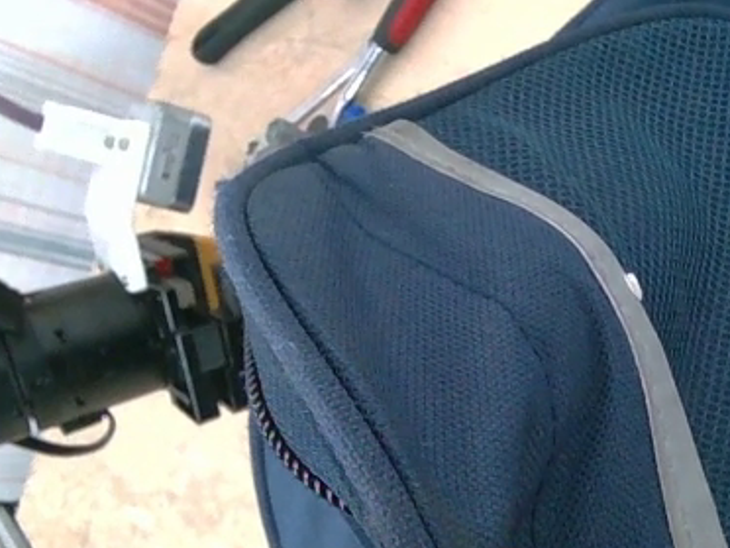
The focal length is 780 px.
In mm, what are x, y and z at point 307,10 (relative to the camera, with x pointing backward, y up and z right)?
(-522, 169, -35)

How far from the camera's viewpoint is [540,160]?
132mm

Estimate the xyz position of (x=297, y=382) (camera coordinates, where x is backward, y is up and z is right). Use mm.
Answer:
(-84, -12, -7)

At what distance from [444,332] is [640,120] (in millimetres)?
69

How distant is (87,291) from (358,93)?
200 millimetres

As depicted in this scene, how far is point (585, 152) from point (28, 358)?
0.246m

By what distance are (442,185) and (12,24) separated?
2.019 ft

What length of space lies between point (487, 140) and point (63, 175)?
62.6cm

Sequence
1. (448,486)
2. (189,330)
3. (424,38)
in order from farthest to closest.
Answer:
(424,38) > (189,330) > (448,486)

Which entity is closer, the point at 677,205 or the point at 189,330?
the point at 677,205

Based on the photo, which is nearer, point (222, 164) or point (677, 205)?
point (677, 205)

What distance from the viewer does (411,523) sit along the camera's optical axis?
72 millimetres

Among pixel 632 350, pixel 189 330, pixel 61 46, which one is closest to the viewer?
pixel 632 350

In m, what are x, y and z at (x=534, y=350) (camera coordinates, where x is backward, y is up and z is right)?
(-0.103, -0.010, 0.023)

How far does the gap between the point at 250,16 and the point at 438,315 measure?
49.4 cm

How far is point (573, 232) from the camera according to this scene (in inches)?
4.72

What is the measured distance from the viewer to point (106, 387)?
12.86 inches

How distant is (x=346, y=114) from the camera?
0.454 metres

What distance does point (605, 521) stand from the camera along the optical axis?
0.342ft

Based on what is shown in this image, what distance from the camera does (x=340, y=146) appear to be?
0.127 meters

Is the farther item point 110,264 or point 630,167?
point 110,264

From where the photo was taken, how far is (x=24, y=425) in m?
0.312

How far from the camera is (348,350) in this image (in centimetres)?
8.6
